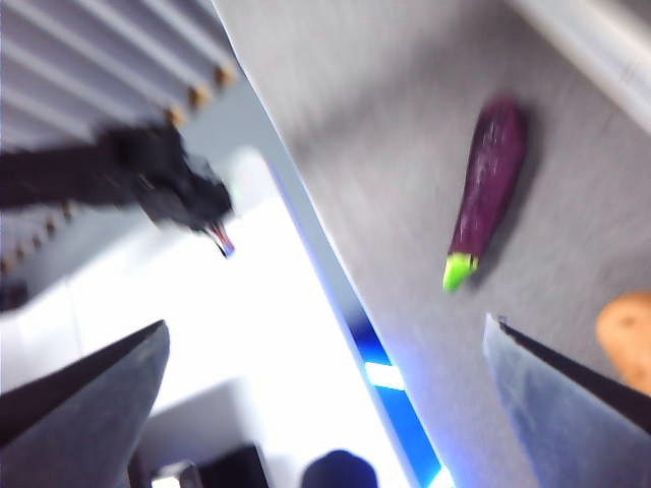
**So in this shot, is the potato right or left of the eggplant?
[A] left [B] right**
B

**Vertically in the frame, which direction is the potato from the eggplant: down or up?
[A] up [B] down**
B

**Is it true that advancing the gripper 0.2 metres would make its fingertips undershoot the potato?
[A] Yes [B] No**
B

